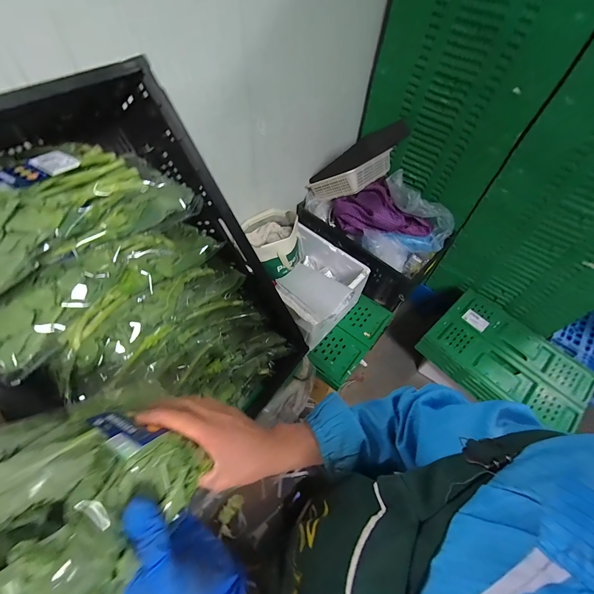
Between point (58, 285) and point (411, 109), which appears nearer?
point (58, 285)

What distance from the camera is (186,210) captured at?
48.1 cm

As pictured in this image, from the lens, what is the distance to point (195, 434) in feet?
0.984

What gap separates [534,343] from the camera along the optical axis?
3.701ft

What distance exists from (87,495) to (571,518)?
29.9cm

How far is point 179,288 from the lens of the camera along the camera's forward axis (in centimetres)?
50.2

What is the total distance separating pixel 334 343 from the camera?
1088 mm

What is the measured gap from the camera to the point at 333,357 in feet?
3.476

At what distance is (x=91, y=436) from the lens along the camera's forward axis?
248 millimetres

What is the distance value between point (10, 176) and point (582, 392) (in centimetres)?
161.3

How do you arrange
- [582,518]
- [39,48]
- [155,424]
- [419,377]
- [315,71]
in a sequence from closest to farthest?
[582,518], [155,424], [39,48], [315,71], [419,377]

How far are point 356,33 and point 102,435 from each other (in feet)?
4.535

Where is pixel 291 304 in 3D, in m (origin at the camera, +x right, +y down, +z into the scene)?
(-0.019, 0.023, 0.924)

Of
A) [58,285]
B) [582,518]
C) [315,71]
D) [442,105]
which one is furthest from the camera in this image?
[315,71]

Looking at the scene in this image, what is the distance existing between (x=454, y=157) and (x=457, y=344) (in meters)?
0.748

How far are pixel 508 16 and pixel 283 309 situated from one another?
100.7 cm

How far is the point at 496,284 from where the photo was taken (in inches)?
51.31

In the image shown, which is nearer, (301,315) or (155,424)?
(155,424)

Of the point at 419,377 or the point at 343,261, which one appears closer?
the point at 343,261

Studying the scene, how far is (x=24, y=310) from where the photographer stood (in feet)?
1.210

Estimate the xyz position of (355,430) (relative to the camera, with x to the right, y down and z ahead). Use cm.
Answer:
(7.1, 16.3, 35.1)

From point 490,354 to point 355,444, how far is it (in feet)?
3.516

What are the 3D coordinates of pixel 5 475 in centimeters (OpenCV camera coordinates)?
(-20.3, 12.4, 20.1)
